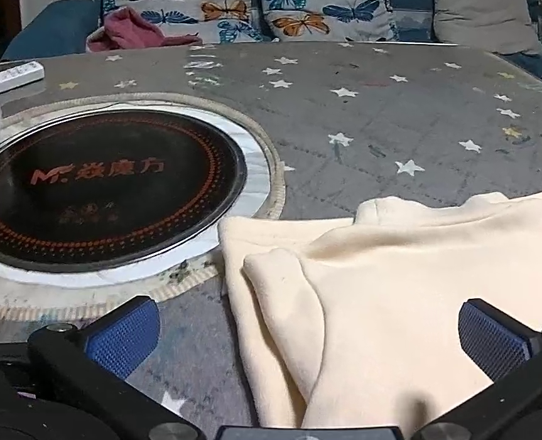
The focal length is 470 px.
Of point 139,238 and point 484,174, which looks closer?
point 139,238

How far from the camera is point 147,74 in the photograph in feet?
1.730

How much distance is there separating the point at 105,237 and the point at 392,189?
0.206 m

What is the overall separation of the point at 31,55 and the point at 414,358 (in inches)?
49.03

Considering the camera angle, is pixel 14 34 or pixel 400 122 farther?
pixel 14 34

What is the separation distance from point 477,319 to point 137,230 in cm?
22.8

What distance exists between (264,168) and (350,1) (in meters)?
1.758

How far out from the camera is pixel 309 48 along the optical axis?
2.103ft

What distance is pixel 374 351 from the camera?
0.611 ft

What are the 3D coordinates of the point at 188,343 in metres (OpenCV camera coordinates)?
(-0.041, 0.060, 0.220)

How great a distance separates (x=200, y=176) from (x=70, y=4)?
1.580 meters

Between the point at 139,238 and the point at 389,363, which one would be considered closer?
the point at 389,363

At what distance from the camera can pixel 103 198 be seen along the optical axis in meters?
0.324

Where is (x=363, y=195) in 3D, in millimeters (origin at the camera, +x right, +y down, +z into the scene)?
(66, -17, 328)

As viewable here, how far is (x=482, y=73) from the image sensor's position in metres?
0.602

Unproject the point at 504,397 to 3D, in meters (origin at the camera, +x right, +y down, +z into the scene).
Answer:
(0.040, 0.032, 0.070)

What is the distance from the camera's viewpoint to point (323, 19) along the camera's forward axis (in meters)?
1.826

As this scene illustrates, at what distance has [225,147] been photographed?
0.389 metres

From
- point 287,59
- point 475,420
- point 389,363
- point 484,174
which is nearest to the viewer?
point 475,420

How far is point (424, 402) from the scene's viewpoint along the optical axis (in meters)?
0.164

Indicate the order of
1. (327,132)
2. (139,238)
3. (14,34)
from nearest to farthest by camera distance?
(139,238) → (327,132) → (14,34)

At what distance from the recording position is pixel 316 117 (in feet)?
1.438

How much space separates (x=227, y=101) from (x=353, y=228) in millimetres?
251
